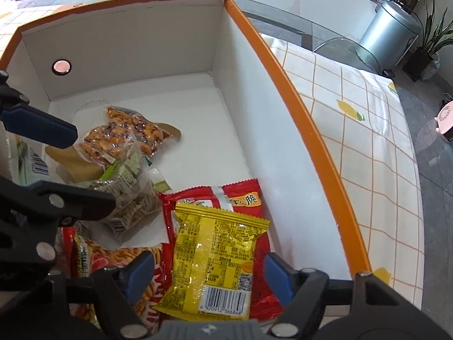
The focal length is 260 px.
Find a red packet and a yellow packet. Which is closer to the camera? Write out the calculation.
Red packet: at (241, 198), depth ≈ 22.5 cm
Yellow packet: at (217, 250), depth ≈ 17.6 cm
Comparison: 17.6 < 22.5
Closer: yellow packet
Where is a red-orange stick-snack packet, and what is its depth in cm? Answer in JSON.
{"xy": [111, 260], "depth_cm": 16.0}
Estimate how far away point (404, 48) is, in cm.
90.3
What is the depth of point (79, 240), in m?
0.147
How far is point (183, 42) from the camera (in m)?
0.245
